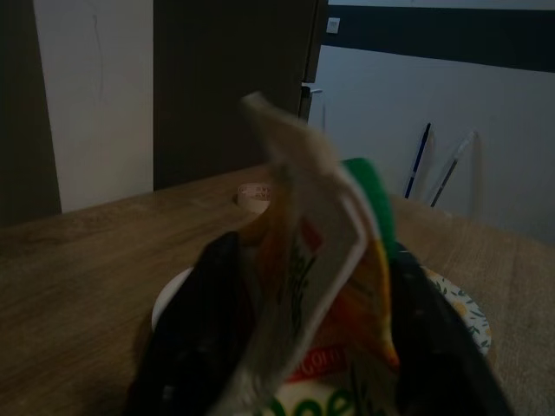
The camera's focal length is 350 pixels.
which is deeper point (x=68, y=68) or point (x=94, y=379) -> point (x=68, y=68)
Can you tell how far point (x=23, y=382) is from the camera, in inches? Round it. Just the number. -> 9
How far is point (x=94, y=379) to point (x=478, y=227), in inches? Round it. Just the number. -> 25
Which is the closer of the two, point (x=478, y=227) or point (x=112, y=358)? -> point (x=112, y=358)
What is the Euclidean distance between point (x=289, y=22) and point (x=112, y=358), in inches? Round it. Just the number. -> 31
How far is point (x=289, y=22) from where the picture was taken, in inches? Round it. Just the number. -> 32
